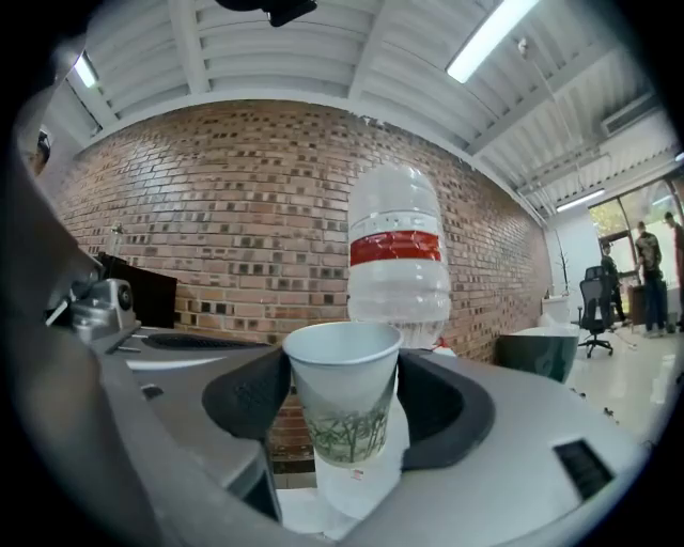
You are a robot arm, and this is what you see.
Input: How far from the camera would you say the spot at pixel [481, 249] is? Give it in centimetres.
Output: About 110.7 cm.
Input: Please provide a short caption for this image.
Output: Gripper holding a paper cup near a water bottle
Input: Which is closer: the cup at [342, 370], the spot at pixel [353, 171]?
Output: The cup at [342, 370] is in front.
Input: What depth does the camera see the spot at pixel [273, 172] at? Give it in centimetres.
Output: Its depth is about 73.0 cm.
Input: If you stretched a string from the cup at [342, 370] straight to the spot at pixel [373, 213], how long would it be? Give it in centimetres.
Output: Roughly 30.3 cm.
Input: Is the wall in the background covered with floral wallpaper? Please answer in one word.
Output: No
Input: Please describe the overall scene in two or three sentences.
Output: A gripper with dark pads holds a paper cup decorated with a green plant design, seen through a wide fisheye lens. Behind it stands a large clear water bottle with a red band, set against a brick wall. To the right, an office chair and several people are visible in a bright room with large windows.
